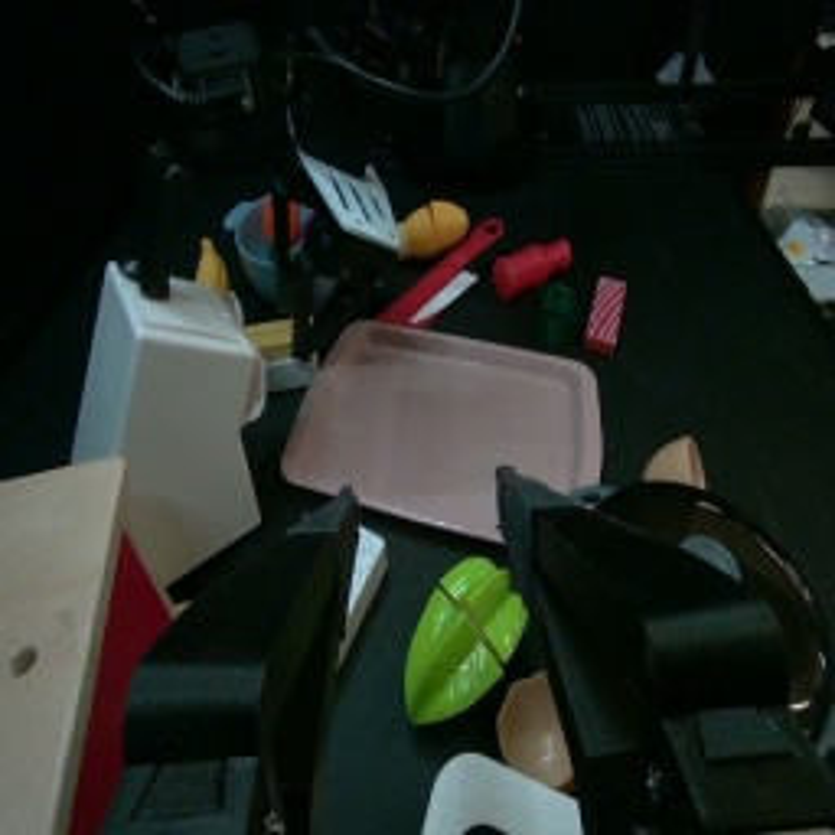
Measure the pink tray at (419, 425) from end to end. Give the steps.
True size ≈ 25.0 cm
Endpoints: (307, 391), (597, 468)
Size in the image = √((597 - 307)² + (468 - 391)²) = 300 px
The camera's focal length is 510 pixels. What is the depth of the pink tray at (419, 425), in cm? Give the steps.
Depth = focal length × true size / size in the image = 510 × 25.0 / 300 = 42.5 cm
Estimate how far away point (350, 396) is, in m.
0.459
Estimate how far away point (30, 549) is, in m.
0.206
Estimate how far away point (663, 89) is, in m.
0.683
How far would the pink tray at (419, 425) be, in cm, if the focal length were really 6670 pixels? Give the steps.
Depth = focal length × true size / size in the image = 6670 × 25.0 / 300 = 555.8 cm
